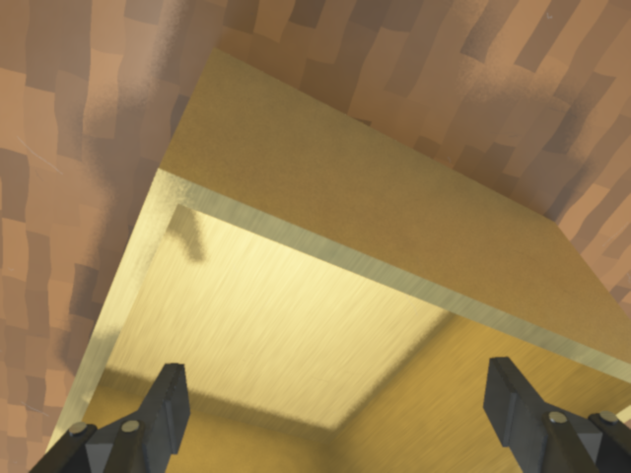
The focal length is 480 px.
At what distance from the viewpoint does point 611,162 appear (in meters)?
0.203

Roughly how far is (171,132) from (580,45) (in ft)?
0.504

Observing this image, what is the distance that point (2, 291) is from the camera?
230 mm

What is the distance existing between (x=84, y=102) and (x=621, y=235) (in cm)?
23.8

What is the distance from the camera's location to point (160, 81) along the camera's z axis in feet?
0.573

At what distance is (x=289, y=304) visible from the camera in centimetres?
23.9

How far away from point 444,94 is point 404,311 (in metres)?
0.112

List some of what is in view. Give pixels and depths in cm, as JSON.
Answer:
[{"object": "bin", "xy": [327, 330], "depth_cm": 25.2}]

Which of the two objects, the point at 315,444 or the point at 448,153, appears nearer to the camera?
the point at 448,153

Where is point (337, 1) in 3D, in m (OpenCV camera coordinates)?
(0.007, -0.078, 0.161)

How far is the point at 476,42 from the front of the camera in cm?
17.1

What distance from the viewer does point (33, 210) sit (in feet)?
0.671

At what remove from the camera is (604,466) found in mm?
140

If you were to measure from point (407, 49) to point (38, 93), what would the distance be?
13.4 centimetres

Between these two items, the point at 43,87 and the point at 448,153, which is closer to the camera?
the point at 43,87

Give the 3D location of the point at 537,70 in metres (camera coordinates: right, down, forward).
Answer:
(0.082, -0.061, 0.178)

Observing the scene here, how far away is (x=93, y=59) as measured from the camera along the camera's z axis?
0.169 m

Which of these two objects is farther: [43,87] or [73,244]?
[73,244]
